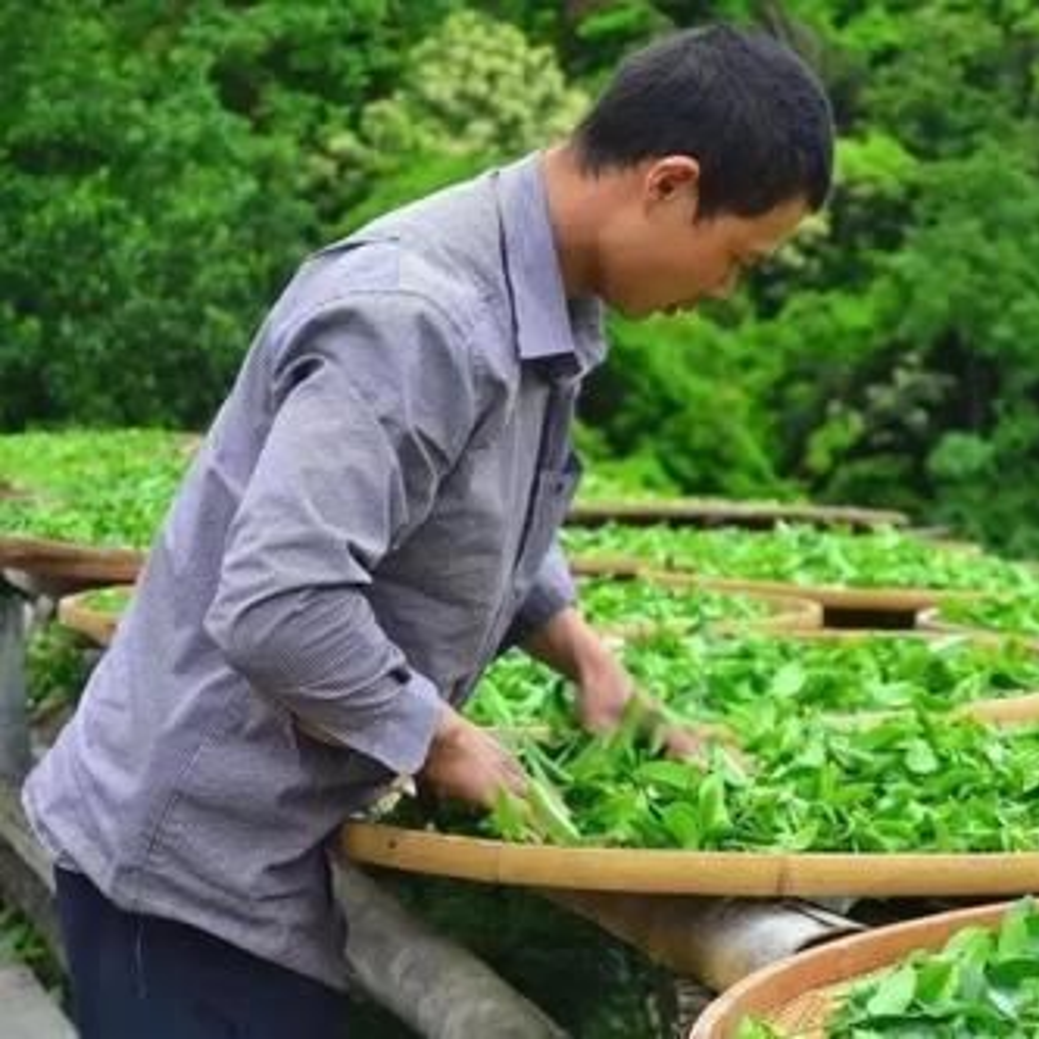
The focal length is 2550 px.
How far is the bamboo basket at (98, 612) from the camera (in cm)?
434.4
